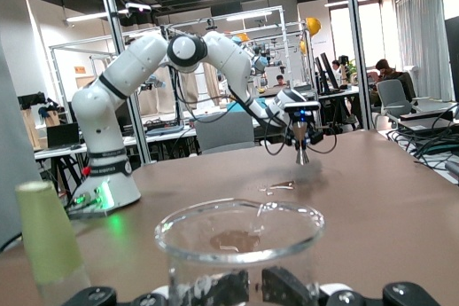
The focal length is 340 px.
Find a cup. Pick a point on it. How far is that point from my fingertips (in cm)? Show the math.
Where the fingertips would meet: at (257, 264), depth: about 16.4 cm
Cup: at (244, 289), depth: about 11.2 cm
Forward = object depth - fingertip depth = 11.2 - 16.4 = -5.2 cm
Right of the fingertips: about -0.1 cm
Down from the fingertips: about -1.1 cm
Distance = sqrt(forward^2 + right^2 + down^2) = sqrt((-5.2)^2 + (-0.1)^2 + (-1.1)^2) = 5.3 cm
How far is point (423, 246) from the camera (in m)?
0.621
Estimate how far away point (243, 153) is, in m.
1.673
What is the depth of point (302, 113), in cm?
120.6
